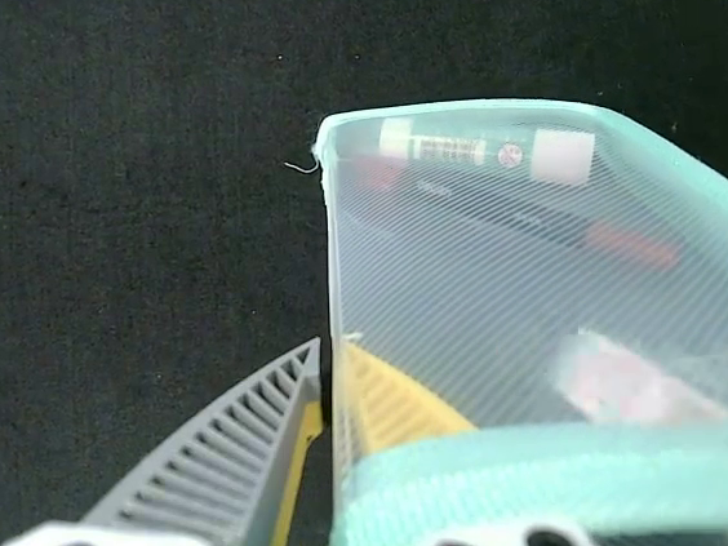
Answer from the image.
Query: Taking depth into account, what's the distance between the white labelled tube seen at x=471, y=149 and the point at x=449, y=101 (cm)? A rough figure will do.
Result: 3 centimetres
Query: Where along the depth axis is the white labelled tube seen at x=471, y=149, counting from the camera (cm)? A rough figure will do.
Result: 24 centimetres
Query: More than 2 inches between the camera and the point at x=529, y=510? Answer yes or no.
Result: Yes
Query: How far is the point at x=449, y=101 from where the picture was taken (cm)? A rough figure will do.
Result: 25 centimetres
